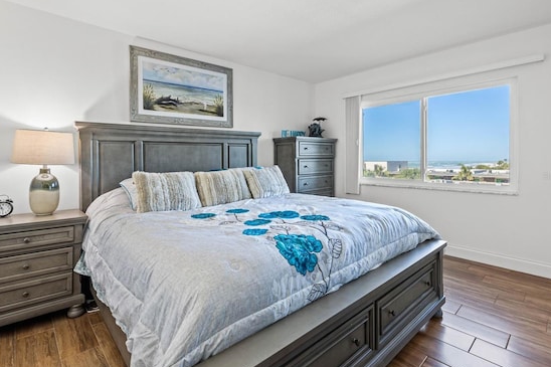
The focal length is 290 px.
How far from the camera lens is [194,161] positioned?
3.09 metres

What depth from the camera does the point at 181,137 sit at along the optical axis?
2.97 metres

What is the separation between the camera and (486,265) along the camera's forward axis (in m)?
3.32

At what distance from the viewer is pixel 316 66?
3952 mm

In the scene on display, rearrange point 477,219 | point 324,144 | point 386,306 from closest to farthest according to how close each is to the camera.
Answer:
point 386,306, point 477,219, point 324,144

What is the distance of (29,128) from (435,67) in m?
4.27

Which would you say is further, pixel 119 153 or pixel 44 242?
pixel 119 153

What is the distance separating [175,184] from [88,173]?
2.62 feet

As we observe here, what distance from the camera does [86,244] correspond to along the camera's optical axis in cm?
207

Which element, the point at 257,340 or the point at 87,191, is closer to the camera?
the point at 257,340

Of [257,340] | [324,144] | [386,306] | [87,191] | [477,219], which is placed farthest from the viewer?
[324,144]

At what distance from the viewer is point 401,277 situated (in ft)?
5.70

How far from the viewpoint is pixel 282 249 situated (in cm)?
132

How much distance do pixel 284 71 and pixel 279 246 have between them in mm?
3395

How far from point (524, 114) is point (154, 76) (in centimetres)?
383

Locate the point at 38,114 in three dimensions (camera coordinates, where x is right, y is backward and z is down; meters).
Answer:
(-2.00, -2.29, -0.58)

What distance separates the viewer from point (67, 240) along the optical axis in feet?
6.74

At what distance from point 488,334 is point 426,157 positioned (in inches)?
91.2

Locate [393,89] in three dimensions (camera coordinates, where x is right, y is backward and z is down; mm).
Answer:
(1574, -3963, -1263)

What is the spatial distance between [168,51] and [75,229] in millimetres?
2042

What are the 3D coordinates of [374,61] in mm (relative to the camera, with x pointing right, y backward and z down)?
(1275, -3809, -1589)

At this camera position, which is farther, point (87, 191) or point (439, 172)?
point (439, 172)

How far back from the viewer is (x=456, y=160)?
362 centimetres
